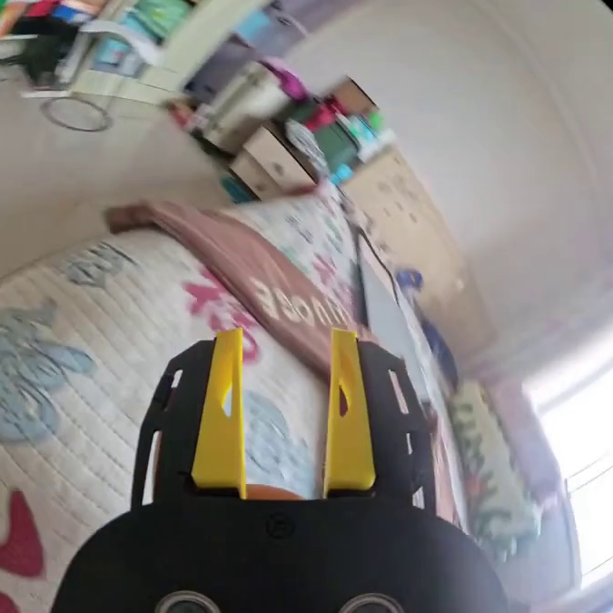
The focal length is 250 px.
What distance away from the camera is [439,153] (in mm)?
2143

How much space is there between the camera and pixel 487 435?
1.381m

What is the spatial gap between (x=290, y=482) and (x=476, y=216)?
3.020m

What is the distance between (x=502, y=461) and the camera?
3.829ft

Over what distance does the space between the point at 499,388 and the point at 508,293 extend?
1.414 meters

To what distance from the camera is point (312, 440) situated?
38.4 centimetres

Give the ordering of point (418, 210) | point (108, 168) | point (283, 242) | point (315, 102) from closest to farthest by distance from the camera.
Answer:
point (283, 242)
point (108, 168)
point (315, 102)
point (418, 210)

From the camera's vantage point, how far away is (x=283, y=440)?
33.6 centimetres

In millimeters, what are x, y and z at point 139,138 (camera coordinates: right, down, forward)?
(-1185, -1257, 1384)

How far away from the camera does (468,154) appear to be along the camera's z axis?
6.837 ft

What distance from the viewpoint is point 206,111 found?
6.046 ft

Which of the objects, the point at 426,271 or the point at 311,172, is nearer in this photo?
the point at 311,172

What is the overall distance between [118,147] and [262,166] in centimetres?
105.0

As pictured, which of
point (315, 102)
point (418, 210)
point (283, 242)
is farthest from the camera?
point (418, 210)

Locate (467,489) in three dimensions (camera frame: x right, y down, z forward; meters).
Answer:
(1.046, 1.126, 1.162)

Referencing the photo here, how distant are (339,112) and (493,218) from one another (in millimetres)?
1939

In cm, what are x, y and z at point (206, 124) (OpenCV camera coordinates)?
(-88.2, -168.8, 190.1)

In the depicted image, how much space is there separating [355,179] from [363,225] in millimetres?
589

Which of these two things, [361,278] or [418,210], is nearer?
[361,278]

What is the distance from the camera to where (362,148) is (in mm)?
2050

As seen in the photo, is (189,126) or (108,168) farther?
(189,126)

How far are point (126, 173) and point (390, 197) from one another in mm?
2269

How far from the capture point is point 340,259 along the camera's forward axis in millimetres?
1169
